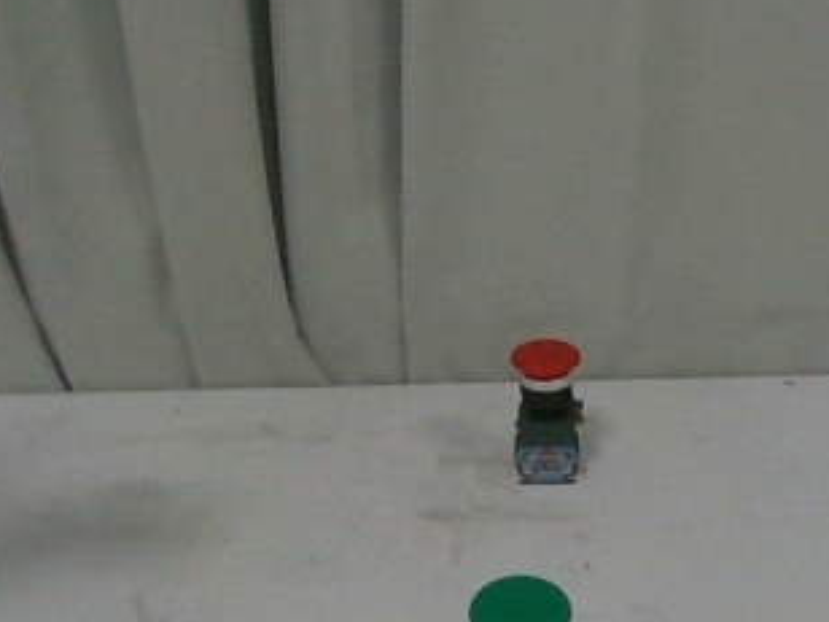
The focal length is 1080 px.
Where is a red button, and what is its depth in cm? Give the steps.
Pixel: (542, 362)
Edge pixels: (512, 360), (580, 360)
Size in pixels = 580 − 512 = 68 px
True size ≈ 3.6 cm
Distance = focal length × true size ÷ size in pixels = 1080 × 3.6 ÷ 68 = 57.2 cm
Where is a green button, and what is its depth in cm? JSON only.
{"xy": [518, 612], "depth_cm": 39.5}
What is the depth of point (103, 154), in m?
0.606
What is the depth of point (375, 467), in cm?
62.4
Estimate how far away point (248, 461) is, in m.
0.633
